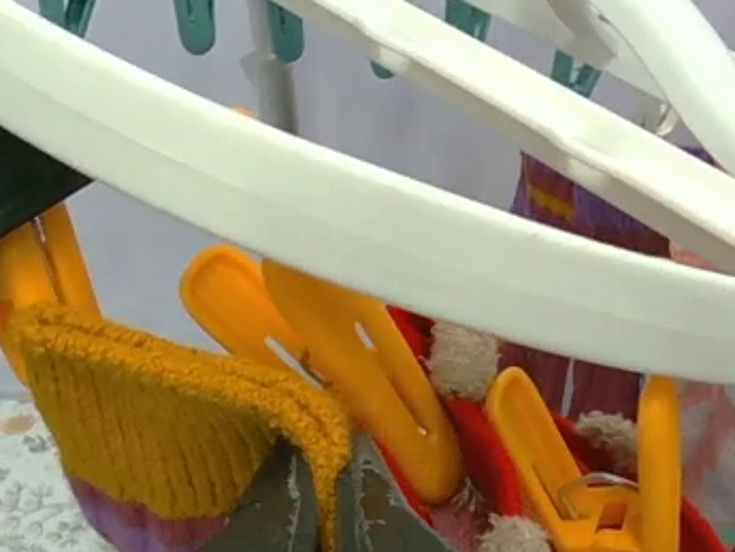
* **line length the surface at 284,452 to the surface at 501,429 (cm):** 4.9
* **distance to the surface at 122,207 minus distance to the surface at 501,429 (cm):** 58.5
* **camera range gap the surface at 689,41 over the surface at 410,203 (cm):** 14.5
